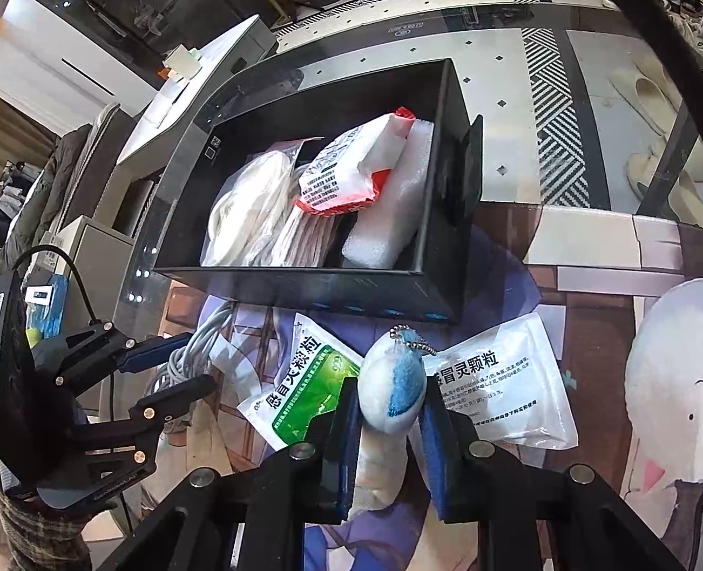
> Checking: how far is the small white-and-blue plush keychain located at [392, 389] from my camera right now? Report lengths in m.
0.099
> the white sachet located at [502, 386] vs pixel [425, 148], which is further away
pixel [425, 148]
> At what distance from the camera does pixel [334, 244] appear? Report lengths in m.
0.202
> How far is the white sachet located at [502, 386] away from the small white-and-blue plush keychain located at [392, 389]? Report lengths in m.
0.066
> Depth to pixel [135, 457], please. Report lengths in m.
0.138
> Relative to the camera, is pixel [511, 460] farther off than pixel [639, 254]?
No
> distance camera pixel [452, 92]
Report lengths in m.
0.130
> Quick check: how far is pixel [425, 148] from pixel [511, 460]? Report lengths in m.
0.154
